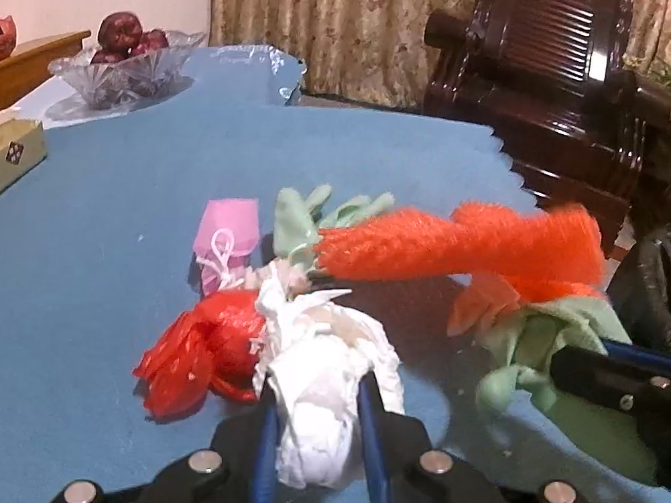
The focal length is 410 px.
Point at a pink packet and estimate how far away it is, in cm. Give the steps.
Location: (228, 241)
Edge pixels: (193, 246), (259, 246)
Span in pixels = 259 - 193 = 66 px
True span ~ 4.3 cm
Depth = focal length * true span / span in pixels = 410 * 4.3 / 66 = 26.7 cm
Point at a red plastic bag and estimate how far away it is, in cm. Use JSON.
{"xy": [204, 348], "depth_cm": 19.1}
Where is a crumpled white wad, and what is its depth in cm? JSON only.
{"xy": [325, 383], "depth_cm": 10.6}
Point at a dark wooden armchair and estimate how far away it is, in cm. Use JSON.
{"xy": [540, 68], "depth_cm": 141.3}
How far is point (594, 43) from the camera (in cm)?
124.8
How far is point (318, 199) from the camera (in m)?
0.301
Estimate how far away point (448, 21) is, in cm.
106.3
